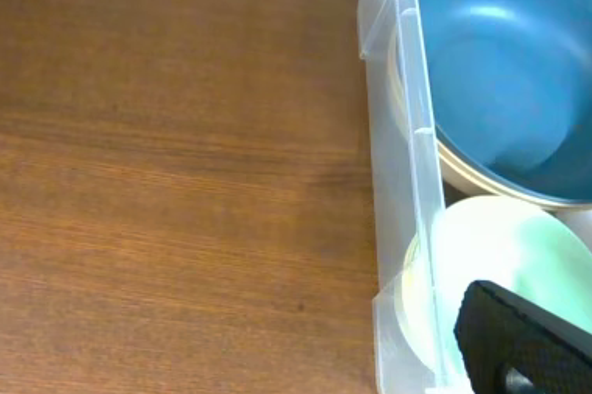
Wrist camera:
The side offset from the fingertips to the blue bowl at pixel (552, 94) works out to 27 cm to the right.
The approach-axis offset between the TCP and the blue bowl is 32 cm.
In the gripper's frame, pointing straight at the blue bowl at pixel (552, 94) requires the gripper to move down.
